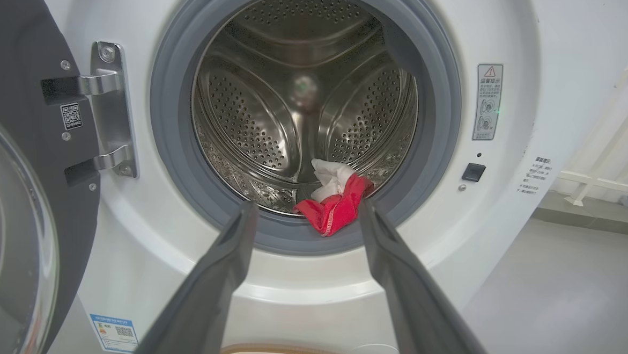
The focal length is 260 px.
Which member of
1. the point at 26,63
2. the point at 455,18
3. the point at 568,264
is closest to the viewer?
the point at 26,63

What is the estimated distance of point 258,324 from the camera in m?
0.433

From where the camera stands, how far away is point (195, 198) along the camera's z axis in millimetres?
335

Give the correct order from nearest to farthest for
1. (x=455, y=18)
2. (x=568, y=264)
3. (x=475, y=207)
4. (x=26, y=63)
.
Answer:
1. (x=26, y=63)
2. (x=455, y=18)
3. (x=475, y=207)
4. (x=568, y=264)

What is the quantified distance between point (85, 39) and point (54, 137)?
0.107 m

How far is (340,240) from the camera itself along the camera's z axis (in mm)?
364

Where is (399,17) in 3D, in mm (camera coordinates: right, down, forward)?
(78, -145, 239)

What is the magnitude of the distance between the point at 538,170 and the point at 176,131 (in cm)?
40.1

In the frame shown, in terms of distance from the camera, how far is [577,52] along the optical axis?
22.7 centimetres

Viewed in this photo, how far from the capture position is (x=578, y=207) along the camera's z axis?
1.347 metres

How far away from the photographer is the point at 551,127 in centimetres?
26.2

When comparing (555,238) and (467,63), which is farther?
(555,238)

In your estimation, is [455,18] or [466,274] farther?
[466,274]

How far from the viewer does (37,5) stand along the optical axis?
16.8 cm

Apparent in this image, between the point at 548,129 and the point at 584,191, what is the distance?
5.296ft

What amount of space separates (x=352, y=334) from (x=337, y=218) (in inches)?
8.66

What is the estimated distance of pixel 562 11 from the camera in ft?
0.700

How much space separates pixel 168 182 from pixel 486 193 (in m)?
0.388

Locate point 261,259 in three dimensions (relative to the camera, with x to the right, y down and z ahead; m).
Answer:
(-0.077, 0.124, 0.386)

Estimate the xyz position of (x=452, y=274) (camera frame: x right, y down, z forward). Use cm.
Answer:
(19.3, 13.7, 36.1)

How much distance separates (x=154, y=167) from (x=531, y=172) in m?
0.434

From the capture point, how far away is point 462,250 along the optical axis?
1.137ft
